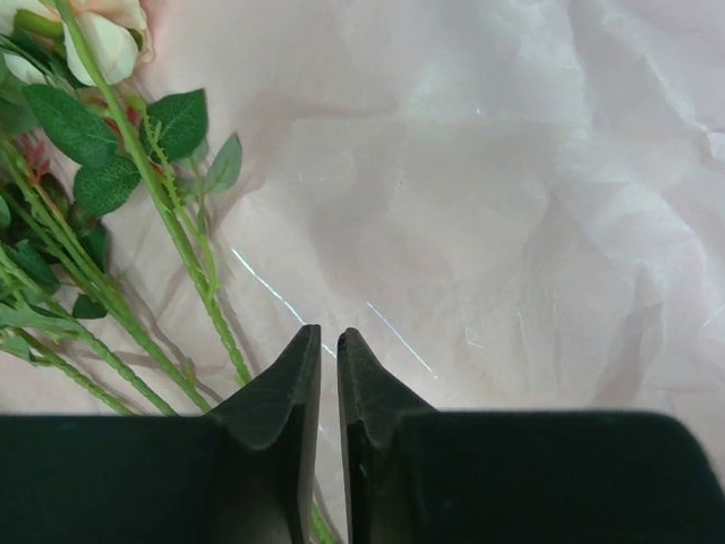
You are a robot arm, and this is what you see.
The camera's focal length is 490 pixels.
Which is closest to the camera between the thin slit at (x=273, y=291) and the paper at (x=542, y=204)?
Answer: The paper is closer to the camera.
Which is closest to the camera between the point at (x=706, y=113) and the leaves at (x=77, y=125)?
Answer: The point at (x=706, y=113) is closer to the camera.
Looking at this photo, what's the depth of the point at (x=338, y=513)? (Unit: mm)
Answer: That's 268 mm.
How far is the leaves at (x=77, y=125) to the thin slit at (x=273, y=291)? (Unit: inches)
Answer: Straight line: 5 in.
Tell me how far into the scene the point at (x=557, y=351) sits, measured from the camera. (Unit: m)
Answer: Around 0.22 m.
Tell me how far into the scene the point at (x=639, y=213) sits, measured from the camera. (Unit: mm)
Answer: Close to 206 mm.
